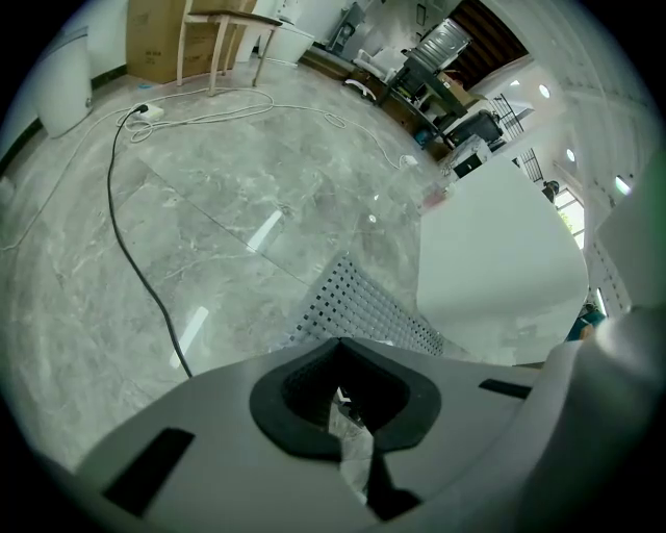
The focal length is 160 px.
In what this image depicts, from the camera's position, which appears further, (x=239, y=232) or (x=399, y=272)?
(x=399, y=272)

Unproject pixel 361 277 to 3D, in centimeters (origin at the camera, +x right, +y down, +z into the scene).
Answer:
(8.1, 4.6, 48.3)

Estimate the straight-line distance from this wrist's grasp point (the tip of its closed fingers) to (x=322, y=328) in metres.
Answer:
0.280

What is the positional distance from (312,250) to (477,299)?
53.7 centimetres

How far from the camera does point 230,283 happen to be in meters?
0.303

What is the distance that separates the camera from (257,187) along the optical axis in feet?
1.343

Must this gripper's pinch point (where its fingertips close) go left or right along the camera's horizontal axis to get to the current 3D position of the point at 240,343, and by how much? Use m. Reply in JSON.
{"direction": "left", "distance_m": 0.201}

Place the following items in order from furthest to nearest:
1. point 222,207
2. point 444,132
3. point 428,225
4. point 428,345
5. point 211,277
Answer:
point 444,132, point 428,225, point 428,345, point 222,207, point 211,277

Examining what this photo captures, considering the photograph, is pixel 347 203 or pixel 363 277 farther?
pixel 347 203

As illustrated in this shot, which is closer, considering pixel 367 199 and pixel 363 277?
pixel 363 277

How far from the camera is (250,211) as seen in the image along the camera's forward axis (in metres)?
0.377

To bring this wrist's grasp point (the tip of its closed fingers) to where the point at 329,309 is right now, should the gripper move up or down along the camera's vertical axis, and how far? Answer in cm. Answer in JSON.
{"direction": "down", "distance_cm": 6.7}

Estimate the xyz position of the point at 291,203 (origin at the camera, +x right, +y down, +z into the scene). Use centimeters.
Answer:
(-13.1, -17.8, 45.0)

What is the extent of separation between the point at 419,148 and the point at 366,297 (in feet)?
8.331

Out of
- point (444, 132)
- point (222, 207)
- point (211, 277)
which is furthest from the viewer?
point (444, 132)

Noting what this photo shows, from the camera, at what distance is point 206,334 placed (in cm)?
24.6

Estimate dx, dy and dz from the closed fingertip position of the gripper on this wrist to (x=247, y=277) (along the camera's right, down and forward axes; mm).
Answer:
(-205, -20, 215)

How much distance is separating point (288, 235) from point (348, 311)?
0.261m

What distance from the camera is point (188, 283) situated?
25.8cm

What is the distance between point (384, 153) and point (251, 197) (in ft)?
3.346

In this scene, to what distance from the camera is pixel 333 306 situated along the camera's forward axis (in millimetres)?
399

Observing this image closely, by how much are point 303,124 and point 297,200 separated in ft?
1.754

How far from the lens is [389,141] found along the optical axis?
3.894 feet

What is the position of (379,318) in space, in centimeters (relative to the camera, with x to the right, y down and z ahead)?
(13.5, 17.2, 46.5)

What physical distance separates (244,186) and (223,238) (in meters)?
0.173

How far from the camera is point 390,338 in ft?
1.507

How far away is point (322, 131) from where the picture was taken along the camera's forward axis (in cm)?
68.7
